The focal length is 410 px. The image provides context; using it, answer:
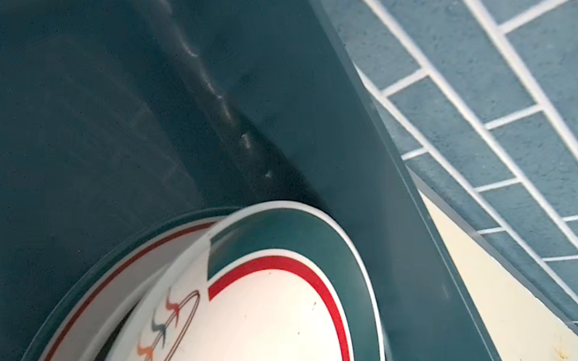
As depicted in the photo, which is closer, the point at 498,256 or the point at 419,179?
the point at 419,179

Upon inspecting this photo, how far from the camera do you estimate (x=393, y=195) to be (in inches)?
7.77

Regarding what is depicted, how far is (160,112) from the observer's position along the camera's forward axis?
0.650ft

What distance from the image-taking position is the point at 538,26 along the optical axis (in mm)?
238

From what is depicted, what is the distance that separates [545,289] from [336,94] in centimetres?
41.1

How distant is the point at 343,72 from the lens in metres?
0.18

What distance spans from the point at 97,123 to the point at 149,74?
3.6cm

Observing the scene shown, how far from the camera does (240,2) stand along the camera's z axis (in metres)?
0.19

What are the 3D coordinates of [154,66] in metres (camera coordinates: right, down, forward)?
(-0.066, -0.050, 0.202)

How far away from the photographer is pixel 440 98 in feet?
0.96

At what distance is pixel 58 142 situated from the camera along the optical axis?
0.545 ft

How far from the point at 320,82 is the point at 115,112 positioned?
0.09 m

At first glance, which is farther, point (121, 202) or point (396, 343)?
point (396, 343)

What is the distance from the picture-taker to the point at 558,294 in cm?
46.0

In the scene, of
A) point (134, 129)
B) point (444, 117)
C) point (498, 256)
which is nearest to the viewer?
point (134, 129)

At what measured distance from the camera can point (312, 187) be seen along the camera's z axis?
0.21 meters

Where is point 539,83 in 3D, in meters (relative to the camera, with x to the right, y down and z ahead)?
(0.149, -0.052, 0.264)

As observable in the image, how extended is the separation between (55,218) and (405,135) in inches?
10.11

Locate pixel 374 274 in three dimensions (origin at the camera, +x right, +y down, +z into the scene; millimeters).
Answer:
(45, 49, 218)

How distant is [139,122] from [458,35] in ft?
0.61

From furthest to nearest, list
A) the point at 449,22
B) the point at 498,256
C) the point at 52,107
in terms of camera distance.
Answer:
the point at 498,256
the point at 449,22
the point at 52,107

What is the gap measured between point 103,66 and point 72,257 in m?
0.08
